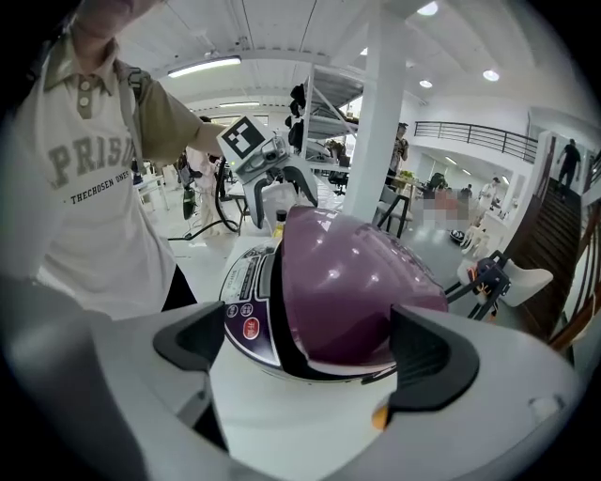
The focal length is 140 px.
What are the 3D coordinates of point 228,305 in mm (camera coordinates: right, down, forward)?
(-97, 87, 156)

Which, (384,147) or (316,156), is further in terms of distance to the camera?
(316,156)

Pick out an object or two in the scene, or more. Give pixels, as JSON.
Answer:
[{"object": "lid", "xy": [352, 282]}]

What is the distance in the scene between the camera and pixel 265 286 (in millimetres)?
172

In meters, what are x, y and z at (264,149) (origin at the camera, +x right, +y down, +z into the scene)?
(-0.066, -0.141, 0.203)

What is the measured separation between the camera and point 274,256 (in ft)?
0.717

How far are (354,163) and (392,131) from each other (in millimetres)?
407

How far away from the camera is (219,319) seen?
6.7cm

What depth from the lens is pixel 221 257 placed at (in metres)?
1.579

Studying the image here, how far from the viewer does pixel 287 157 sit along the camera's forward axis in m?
0.235

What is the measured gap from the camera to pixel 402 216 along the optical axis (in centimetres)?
115.0

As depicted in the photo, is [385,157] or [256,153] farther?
[385,157]

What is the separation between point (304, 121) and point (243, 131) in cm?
106.9

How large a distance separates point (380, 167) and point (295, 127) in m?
0.767

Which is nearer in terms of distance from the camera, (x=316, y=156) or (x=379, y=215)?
(x=379, y=215)

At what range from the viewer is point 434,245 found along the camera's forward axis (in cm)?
170.1

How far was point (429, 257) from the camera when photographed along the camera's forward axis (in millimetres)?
1455

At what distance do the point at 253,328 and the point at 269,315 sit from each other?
23 millimetres
